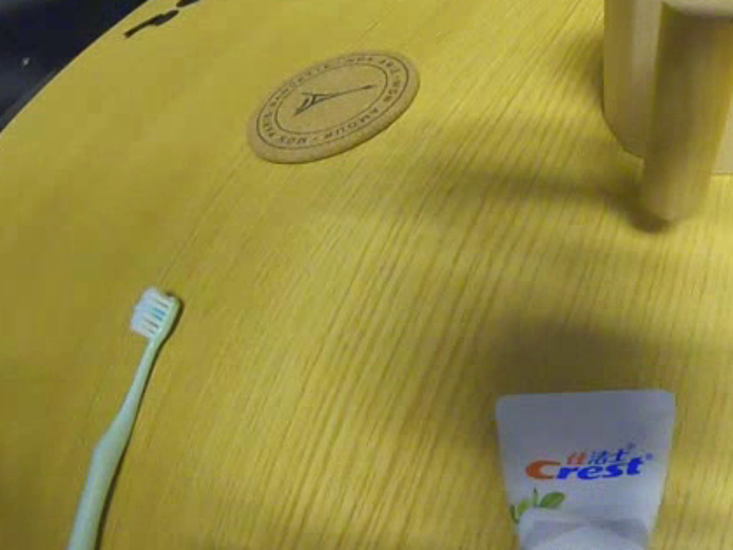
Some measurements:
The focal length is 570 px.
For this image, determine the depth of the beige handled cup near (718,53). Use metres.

Approx. 0.102 metres.

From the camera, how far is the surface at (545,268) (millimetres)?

Approx. 182 millimetres.

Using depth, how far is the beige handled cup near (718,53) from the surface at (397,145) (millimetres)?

Approx. 157 millimetres.

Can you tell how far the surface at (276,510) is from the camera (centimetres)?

Approx. 16.7 centimetres.

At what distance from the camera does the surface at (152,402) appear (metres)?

Approx. 0.212 metres.

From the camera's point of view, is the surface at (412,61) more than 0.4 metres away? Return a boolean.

False

